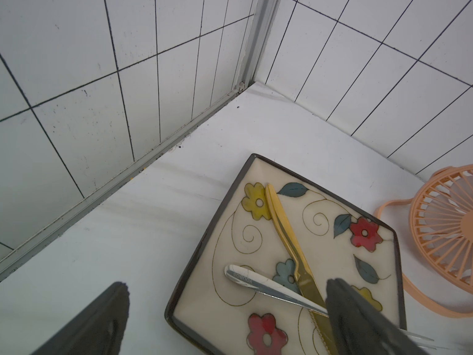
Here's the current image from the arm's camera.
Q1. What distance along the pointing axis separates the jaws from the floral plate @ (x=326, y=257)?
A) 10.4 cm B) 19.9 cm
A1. A)

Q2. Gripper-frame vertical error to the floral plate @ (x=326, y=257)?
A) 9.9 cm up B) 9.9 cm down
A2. B)

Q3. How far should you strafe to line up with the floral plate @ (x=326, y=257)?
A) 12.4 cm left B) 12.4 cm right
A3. B)

